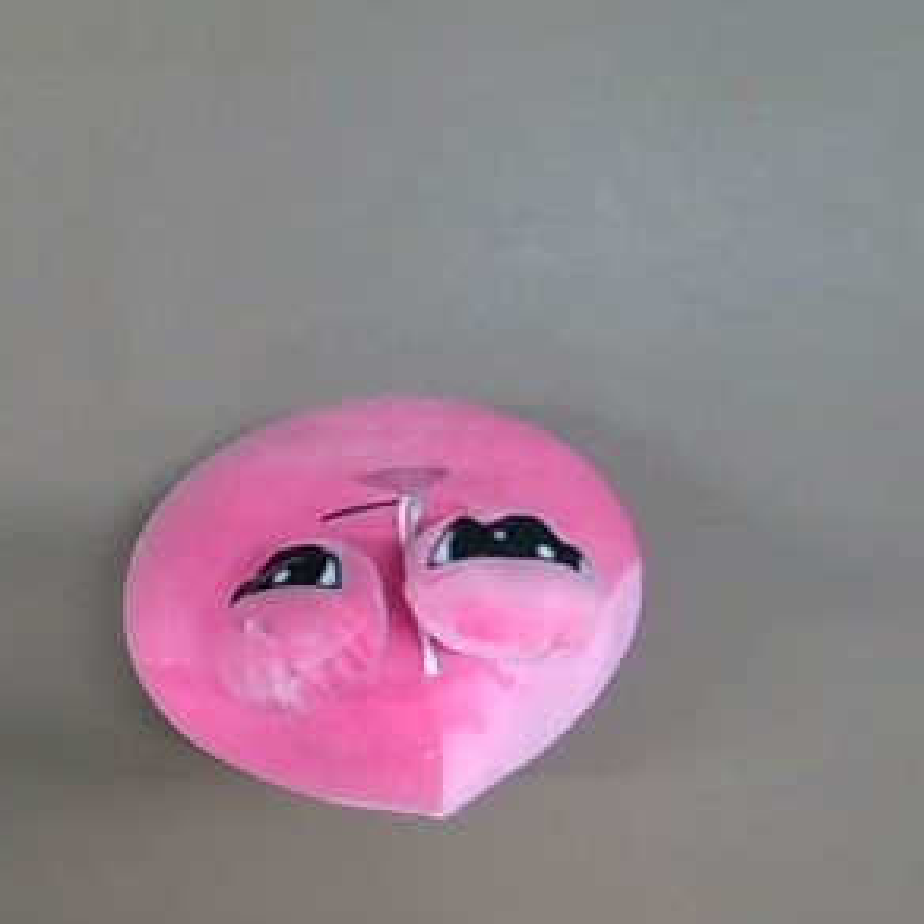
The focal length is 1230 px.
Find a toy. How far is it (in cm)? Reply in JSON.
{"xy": [384, 599], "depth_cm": 35.4}
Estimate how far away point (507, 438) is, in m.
0.434
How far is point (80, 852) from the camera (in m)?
0.549
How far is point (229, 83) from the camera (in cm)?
48.4
